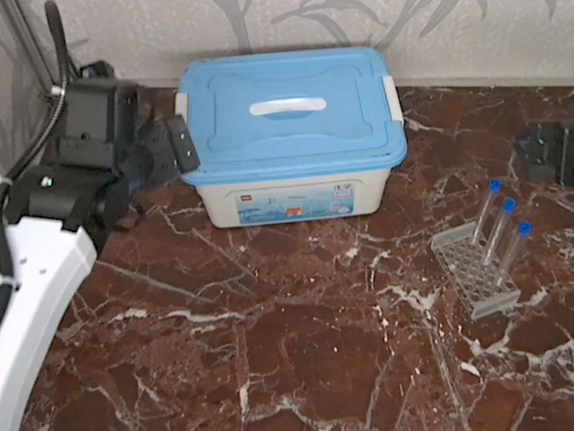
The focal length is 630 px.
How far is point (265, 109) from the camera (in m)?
0.955
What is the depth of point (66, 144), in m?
0.572
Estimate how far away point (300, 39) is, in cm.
120.3
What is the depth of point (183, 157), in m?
0.727
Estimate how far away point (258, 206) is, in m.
0.982
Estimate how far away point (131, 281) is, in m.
0.976
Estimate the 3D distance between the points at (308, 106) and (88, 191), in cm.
47.9
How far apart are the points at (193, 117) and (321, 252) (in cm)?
29.1
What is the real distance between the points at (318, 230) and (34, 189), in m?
0.560
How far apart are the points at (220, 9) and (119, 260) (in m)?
0.471
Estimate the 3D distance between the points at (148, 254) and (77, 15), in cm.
47.0
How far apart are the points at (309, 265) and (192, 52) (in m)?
0.486
